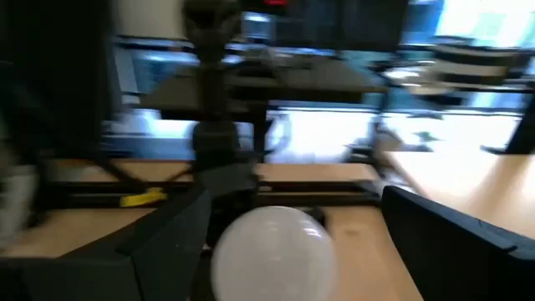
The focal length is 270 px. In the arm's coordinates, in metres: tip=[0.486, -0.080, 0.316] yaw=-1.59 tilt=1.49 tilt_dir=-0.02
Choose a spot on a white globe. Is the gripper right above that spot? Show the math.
White globe: at (273, 263)
Spot straight below the gripper: (293, 242)
Offset right in the image ≈ -0.008 m
Offset up in the image ≈ -0.007 m
Image right, in the arm's axes = (cos(yaw), sin(yaw)) = (cos(-1.59), sin(-1.59)) = (-0.019, -1.000)
Image up, in the arm's axes = (-sin(yaw), cos(yaw)) = (1.000, -0.019)
Move = offset right · image right + offset up · image up = -0.008 · (-0.019, -1.000) + (-0.007) · (1.000, -0.019) = (-0.007, 0.008) m
Goal = tip + move = (0.486, -0.080) + (-0.007, 0.008) = (0.479, -0.072) m
Length of the move = √((-0.007)² + 0.008²) = 0.011 m
Lined up (within 0.02 m)? 0.011 < 0.02, so yes
